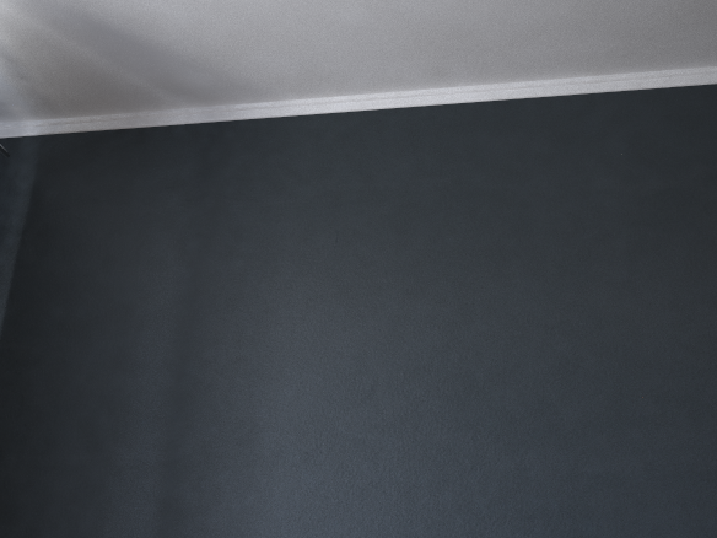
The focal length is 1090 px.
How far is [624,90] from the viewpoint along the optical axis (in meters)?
3.62

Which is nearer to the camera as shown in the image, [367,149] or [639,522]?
[639,522]

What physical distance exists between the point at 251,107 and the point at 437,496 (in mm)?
1535

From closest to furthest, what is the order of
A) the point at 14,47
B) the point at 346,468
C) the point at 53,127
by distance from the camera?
the point at 346,468 < the point at 14,47 < the point at 53,127

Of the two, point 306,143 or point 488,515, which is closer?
point 488,515

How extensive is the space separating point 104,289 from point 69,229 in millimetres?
295

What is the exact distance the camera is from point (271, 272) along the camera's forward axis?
3.61m

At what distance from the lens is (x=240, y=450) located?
3.39 m

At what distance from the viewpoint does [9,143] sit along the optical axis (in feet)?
13.3

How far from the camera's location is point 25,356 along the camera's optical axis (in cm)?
367

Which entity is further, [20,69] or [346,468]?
[20,69]

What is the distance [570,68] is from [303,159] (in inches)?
36.9

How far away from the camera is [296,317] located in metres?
3.53

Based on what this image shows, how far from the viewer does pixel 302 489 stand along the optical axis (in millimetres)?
3300

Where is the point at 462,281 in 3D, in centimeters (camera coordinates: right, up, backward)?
(33, -4, -346)

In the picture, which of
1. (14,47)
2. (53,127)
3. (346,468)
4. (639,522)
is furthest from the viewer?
(53,127)

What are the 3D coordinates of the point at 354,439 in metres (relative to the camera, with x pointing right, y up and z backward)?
(-0.01, -0.52, -3.33)

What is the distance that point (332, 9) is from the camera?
3348mm

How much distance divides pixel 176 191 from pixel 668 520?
1.94 m

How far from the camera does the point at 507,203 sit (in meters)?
3.54

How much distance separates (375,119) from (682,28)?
3.38 feet

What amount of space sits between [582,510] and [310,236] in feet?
4.05

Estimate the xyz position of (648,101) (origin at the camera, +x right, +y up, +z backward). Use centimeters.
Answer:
(94, 54, -359)
